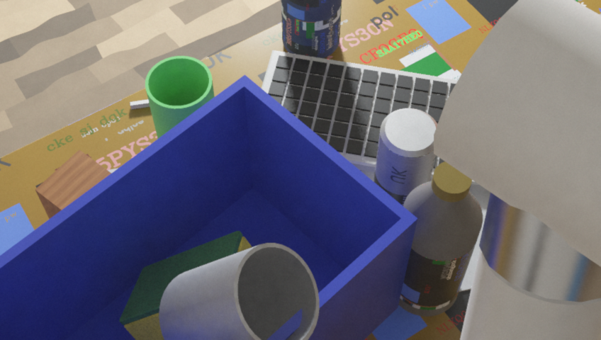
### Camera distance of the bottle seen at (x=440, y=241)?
713 mm

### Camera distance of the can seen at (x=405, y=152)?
770 mm

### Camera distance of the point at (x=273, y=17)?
1890 mm

